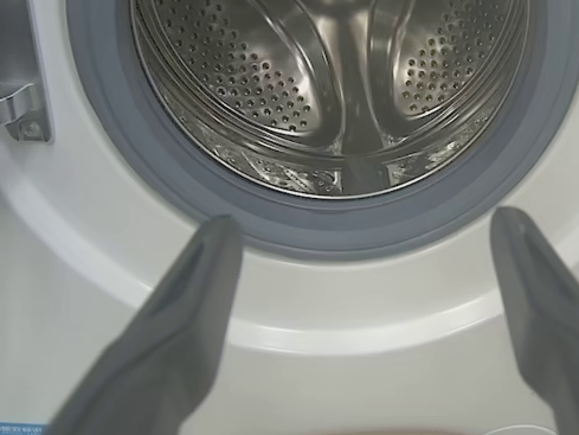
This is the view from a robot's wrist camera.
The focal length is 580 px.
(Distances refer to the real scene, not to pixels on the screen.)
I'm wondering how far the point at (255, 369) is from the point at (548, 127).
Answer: 11.7 inches
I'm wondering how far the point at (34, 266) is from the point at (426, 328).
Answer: 11.7 inches
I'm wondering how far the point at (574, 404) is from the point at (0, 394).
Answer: 21.0 inches
